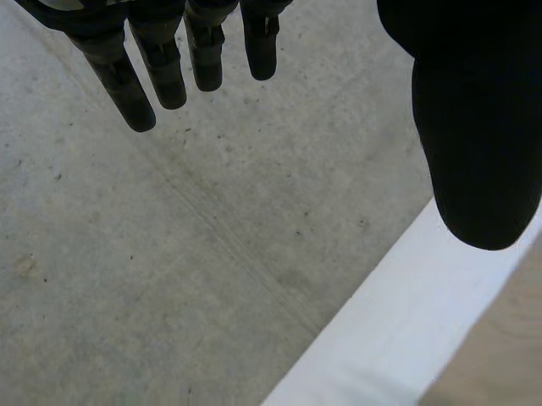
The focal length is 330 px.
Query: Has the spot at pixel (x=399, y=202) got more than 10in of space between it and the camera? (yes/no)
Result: Yes.
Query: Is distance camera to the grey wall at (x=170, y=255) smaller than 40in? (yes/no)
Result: Yes.
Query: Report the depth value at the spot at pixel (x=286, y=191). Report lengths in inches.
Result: 24.5in, roughly.
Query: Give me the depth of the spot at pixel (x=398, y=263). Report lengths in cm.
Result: I'd estimate 57.6cm.
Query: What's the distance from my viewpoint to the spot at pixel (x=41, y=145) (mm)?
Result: That's 525mm.
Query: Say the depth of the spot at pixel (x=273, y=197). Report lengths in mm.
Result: Maybe 614mm.
